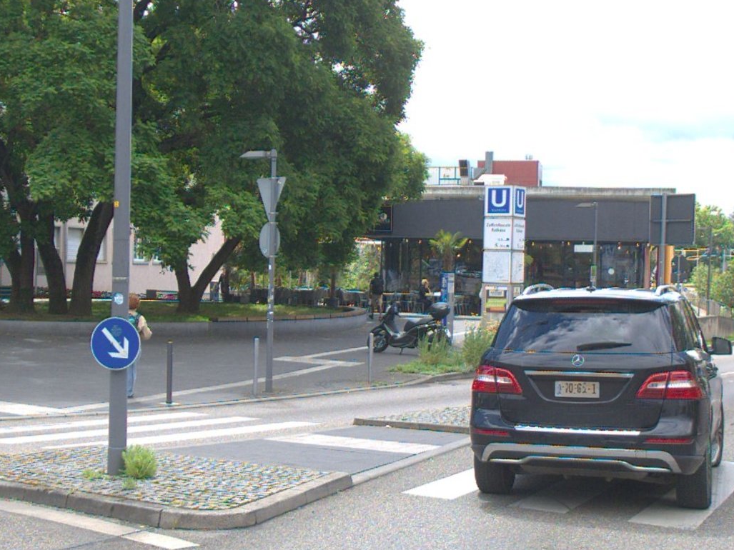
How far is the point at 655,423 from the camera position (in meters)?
8.67

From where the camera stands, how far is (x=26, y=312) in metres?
34.1

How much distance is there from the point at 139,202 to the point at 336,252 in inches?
461

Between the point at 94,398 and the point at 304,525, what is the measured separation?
1020 cm

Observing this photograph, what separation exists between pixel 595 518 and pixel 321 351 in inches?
773

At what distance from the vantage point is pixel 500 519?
8750 millimetres

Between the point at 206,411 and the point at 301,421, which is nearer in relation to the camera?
the point at 301,421

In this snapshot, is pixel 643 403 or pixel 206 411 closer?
pixel 643 403

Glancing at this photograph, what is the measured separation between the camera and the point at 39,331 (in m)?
28.5

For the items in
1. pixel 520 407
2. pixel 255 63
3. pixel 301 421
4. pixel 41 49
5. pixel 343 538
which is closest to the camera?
pixel 343 538

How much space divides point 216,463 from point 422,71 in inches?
939

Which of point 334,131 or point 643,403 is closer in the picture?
point 643,403

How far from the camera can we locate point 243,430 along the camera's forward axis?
14.7 metres

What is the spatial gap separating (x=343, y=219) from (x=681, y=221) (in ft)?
57.7

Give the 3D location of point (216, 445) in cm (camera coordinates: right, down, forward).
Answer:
(-170, 184, 1293)

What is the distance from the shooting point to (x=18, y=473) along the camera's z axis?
9.57 m

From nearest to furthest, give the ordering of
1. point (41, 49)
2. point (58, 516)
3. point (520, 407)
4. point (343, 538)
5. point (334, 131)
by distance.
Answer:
point (343, 538) → point (58, 516) → point (520, 407) → point (41, 49) → point (334, 131)

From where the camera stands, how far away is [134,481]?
347 inches

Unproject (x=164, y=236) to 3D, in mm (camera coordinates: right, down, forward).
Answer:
(-4674, -844, 26549)

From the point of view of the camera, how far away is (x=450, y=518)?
28.8ft

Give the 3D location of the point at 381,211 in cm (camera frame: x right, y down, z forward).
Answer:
(47, -200, 3831)

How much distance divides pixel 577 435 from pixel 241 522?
8.56 ft

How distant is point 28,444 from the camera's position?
41.7 ft
